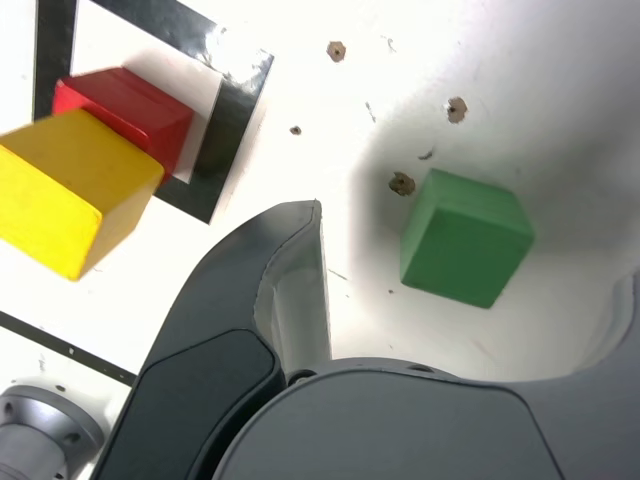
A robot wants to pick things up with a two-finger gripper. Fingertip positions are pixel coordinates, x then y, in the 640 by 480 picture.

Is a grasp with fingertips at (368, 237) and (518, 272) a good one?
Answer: Yes

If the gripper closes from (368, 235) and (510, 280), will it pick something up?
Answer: Yes

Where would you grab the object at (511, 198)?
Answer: [[402, 286], [480, 132]]

